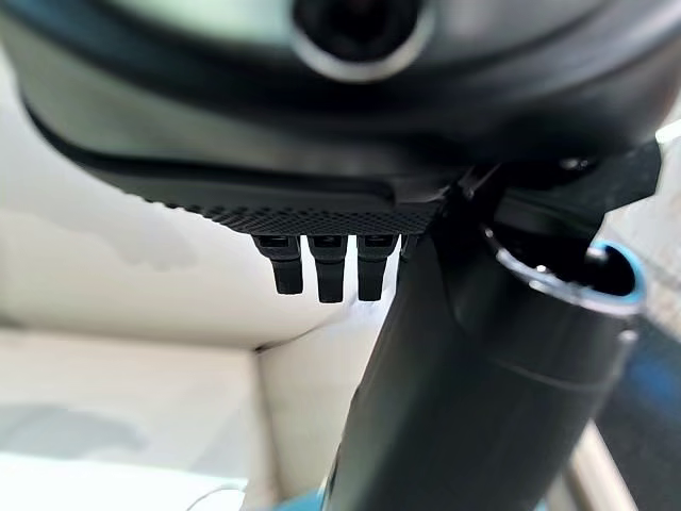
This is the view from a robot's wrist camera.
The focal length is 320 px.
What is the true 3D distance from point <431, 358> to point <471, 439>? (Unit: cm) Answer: approx 1.8 cm
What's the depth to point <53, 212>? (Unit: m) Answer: Point <53, 212> sits about 0.234 m away.
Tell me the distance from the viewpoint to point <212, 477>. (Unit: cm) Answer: 35.6 cm, roughly.
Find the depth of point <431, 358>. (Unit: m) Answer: Its depth is about 0.072 m.
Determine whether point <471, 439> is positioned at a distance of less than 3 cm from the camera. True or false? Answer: false
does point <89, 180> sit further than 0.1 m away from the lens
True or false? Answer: true
